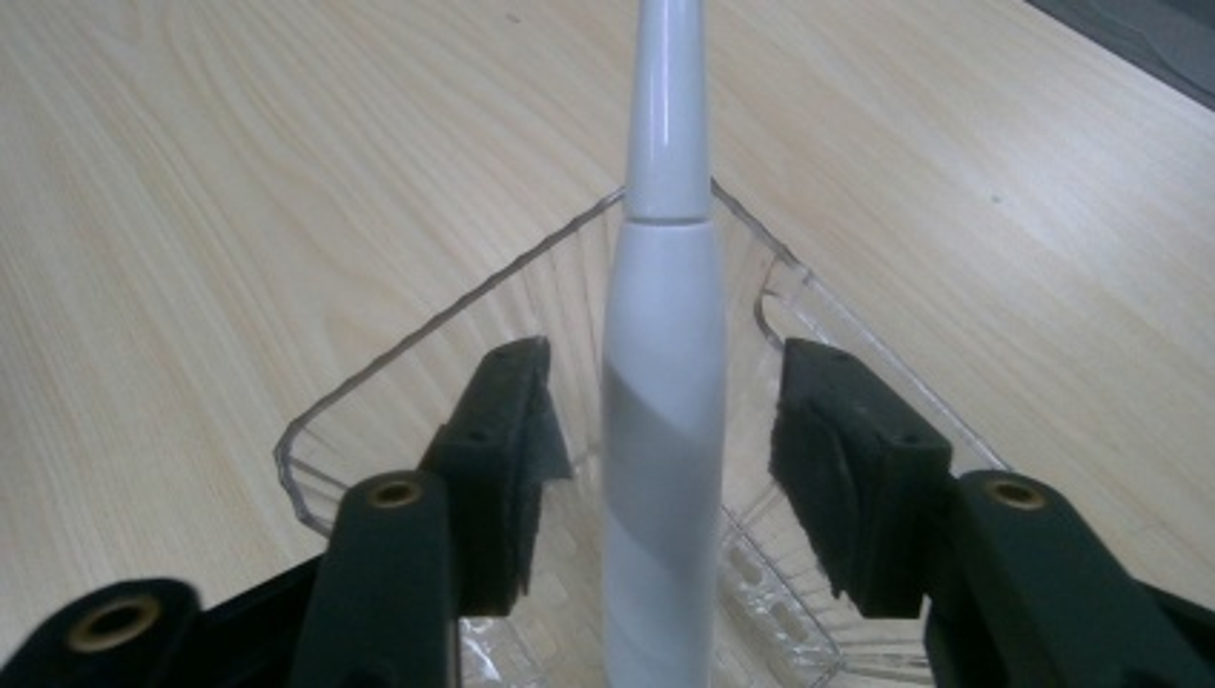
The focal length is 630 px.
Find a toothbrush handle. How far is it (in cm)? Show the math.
Position in the image: (660, 431)
Edge pixels: (603, 344), (723, 344)
Apparent size = 723 - 603 = 120 px
Real size: about 1.8 cm
Distance = focal length * real size / apparent size = 630 * 1.8 / 120 = 9.4 cm
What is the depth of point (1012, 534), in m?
0.060
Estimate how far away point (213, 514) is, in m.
0.203
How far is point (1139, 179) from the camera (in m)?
0.256
